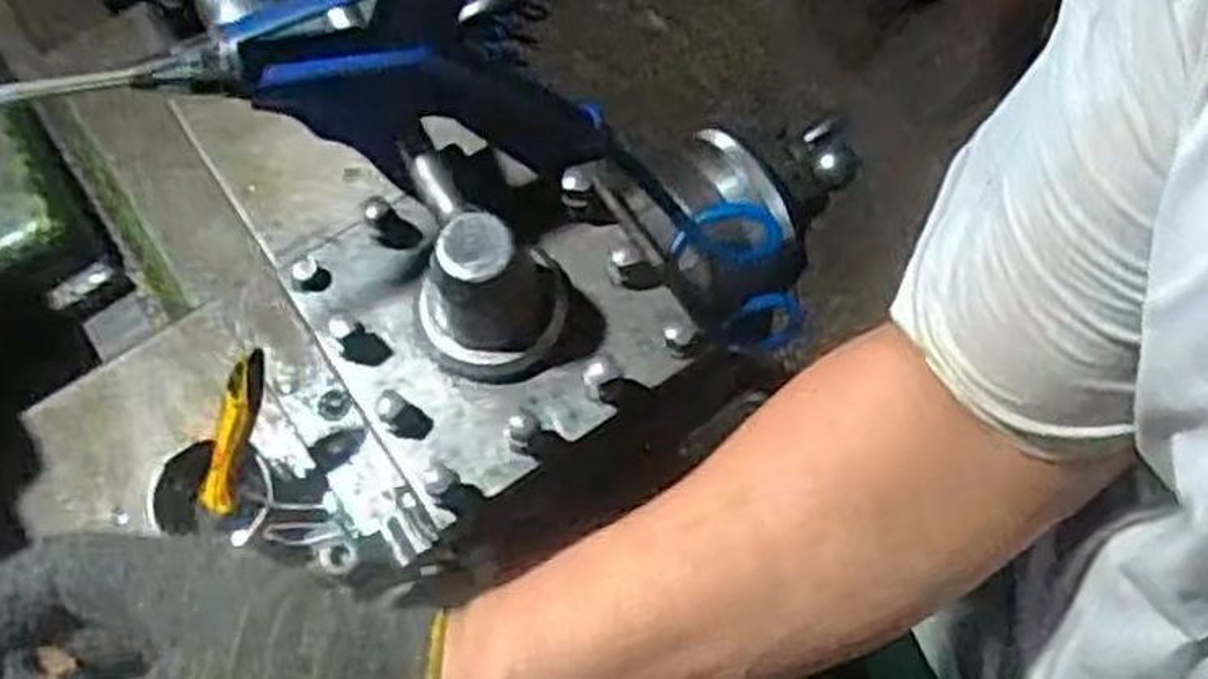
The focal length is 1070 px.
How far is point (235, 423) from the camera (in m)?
0.509
